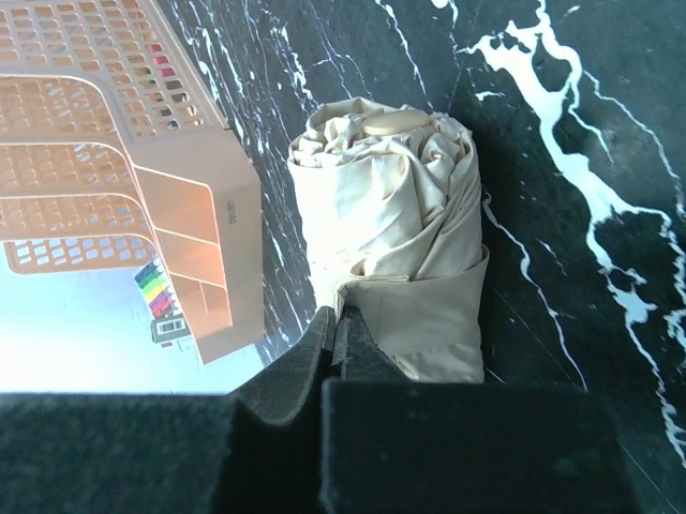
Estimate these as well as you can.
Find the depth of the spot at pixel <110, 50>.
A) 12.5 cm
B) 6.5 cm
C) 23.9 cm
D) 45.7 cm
D
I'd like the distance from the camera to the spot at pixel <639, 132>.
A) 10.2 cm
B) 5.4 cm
A
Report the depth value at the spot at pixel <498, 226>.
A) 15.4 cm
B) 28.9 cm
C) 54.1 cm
A
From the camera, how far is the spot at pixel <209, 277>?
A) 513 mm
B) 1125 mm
A
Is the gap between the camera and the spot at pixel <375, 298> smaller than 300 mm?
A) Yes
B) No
A
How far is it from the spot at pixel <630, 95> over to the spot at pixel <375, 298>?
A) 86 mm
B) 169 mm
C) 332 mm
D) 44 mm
A
